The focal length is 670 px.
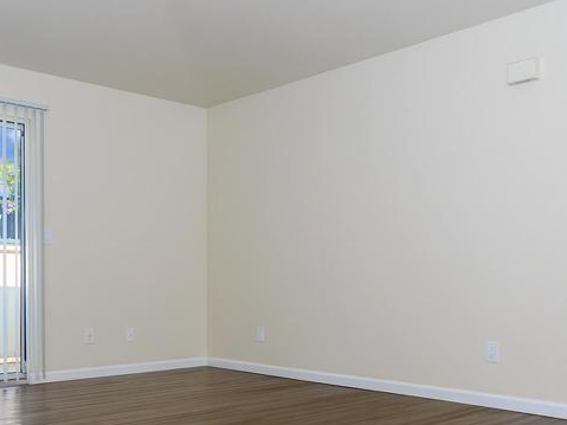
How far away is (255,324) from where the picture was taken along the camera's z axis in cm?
617

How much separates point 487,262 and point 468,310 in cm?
36

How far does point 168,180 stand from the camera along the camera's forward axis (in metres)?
6.51

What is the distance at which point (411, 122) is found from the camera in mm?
5025

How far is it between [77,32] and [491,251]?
327 centimetres

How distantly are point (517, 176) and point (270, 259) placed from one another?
98.1 inches

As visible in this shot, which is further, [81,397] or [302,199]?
[302,199]

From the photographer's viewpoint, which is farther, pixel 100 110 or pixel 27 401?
pixel 100 110

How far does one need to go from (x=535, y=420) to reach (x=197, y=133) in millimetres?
4312

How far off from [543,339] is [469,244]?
821 mm

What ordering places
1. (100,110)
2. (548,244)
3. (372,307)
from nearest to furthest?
(548,244), (372,307), (100,110)

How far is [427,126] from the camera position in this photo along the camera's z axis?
490 cm

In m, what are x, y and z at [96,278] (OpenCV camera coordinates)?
(-1.65, 0.61, 5.88)

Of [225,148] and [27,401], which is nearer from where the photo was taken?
[27,401]

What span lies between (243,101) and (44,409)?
3.43 meters

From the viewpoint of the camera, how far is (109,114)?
20.2ft

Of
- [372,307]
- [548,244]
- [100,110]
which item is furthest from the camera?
[100,110]

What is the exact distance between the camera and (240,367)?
6237mm

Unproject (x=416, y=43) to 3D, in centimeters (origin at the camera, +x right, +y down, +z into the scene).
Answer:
(97, -120, 501)

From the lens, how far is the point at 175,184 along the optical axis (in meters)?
6.57

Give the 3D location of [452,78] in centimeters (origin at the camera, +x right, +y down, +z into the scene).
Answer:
(119, -91, 478)

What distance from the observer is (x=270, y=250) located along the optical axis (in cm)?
610

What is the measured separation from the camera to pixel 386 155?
17.0 feet
